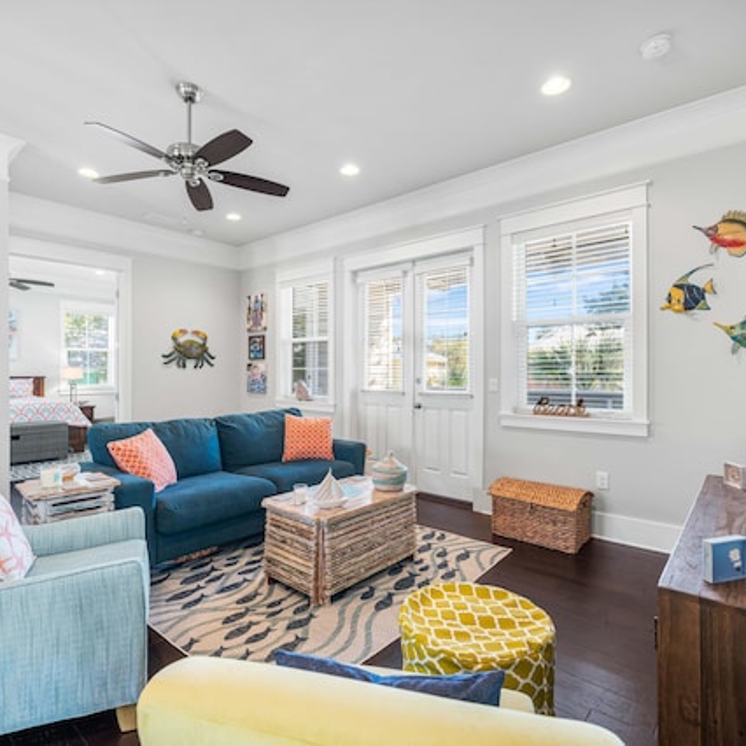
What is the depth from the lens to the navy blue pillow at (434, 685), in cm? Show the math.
Opposite edges: (276, 664), (503, 686)
True span across the view ≈ 36.9 cm
Span in the image = √((503 − 276)² + (686 − 664)²) = 228 px
Focal length ≈ 470 px
Distance from the camera = focal length × true span ÷ span in the image = 470 × 36.9 ÷ 228 = 76.1 cm
